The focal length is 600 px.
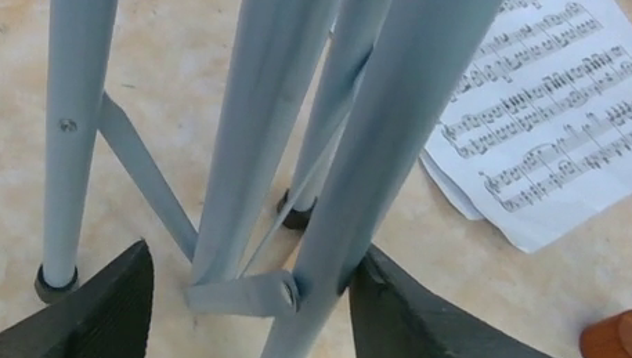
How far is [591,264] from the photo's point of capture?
356 mm

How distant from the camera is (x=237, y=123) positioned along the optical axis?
0.13 metres

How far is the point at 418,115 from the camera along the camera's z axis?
0.11 meters

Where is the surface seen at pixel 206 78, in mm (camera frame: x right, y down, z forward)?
(-66, -60, 354)

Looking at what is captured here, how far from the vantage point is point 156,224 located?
30.1cm

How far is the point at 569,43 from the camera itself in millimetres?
438

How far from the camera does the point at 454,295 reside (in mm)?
325

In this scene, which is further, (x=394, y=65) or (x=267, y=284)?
(x=267, y=284)

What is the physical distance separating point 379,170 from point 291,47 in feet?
0.10

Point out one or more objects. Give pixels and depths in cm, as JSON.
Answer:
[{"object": "tripod", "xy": [284, 123], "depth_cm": 12.7}]

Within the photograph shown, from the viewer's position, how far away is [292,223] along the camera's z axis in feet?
1.03

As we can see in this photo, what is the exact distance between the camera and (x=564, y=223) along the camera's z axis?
0.36 metres

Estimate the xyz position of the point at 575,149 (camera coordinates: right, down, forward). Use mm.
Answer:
(162, -18, 394)

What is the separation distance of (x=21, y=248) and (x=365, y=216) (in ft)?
0.71

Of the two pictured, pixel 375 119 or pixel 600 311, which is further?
pixel 600 311

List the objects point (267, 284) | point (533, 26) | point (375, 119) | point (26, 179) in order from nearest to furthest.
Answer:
1. point (375, 119)
2. point (267, 284)
3. point (26, 179)
4. point (533, 26)

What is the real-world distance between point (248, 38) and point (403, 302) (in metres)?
0.06

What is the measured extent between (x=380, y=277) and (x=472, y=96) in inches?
11.63
